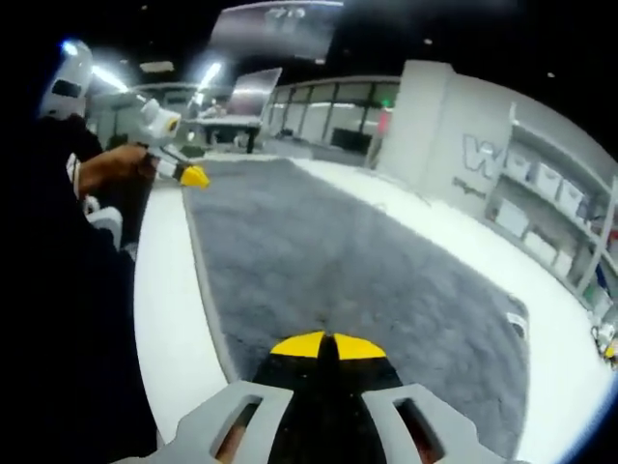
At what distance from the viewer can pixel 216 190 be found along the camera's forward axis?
302mm

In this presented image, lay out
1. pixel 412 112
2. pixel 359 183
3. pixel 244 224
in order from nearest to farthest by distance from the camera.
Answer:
pixel 244 224, pixel 359 183, pixel 412 112

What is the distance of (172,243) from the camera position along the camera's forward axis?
16.2 cm

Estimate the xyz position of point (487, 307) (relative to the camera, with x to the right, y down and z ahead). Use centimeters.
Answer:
(21.1, 8.6, 18.6)

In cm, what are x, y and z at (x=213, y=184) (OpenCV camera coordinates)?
(-19.6, -10.3, 32.7)

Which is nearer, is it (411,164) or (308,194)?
(308,194)

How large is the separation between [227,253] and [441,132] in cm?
301.1

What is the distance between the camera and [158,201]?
227mm

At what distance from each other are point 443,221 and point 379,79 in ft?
12.77

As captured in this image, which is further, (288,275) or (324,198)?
(324,198)

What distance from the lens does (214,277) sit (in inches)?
5.60

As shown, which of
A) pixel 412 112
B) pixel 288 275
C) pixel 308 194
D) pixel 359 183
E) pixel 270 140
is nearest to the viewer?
pixel 288 275

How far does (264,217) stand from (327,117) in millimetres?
4812

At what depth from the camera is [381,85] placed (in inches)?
118.93

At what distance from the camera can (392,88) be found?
289.0 cm

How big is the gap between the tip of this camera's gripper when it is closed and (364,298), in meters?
0.05

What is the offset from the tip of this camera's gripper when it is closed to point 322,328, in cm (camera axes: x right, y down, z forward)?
(-1.1, 0.3, 0.1)

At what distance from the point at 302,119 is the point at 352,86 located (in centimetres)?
169.3

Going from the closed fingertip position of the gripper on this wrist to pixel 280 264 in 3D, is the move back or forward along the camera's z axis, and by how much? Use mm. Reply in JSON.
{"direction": "forward", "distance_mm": 52}

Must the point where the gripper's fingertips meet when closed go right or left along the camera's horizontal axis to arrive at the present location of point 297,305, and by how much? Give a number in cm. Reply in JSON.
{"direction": "left", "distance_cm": 2.8}

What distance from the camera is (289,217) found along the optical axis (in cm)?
27.4

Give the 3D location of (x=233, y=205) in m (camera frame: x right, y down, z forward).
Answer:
(-0.124, -0.049, 0.266)

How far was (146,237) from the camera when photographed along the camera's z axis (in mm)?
152

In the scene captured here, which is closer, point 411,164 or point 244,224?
point 244,224

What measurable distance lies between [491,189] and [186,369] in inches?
114.78

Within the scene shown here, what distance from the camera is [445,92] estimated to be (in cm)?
182.3
